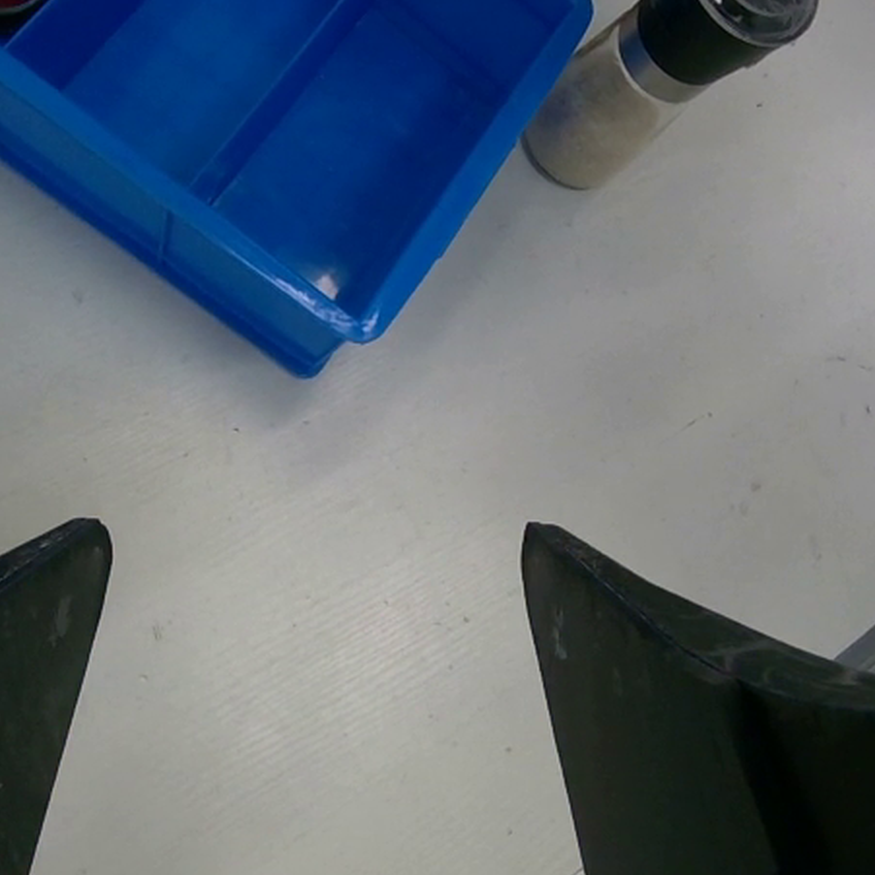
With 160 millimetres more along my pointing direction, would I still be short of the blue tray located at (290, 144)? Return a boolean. true
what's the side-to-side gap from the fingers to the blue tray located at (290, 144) left 20 millimetres
